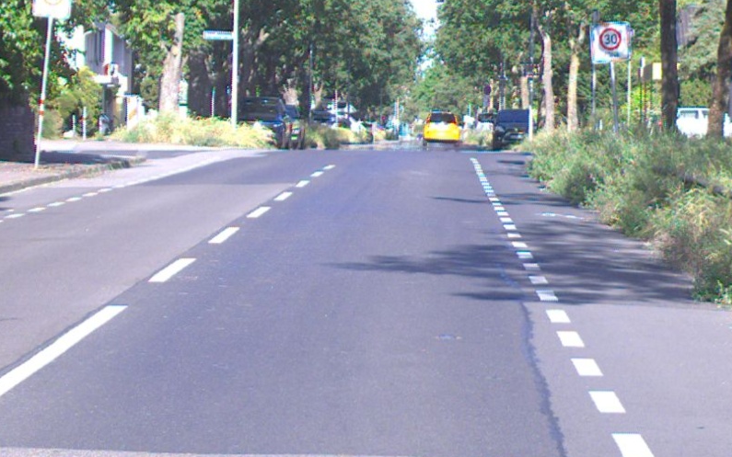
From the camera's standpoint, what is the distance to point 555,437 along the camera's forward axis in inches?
519

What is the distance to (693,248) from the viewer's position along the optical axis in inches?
1146

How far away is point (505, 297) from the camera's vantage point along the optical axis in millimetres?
22116

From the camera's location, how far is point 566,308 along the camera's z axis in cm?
2138

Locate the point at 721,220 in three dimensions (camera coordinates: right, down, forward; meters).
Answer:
(3.23, -0.08, 28.59)

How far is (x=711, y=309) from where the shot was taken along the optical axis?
859 inches

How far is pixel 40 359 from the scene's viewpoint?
53.2 feet

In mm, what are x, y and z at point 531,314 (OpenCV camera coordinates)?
(1085, 557, 20622)

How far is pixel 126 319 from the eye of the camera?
1928 cm

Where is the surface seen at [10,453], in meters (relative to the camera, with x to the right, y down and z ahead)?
(-1.35, 0.85, 12.06)

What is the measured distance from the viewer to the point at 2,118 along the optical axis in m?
60.2

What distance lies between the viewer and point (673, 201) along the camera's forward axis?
3455 cm
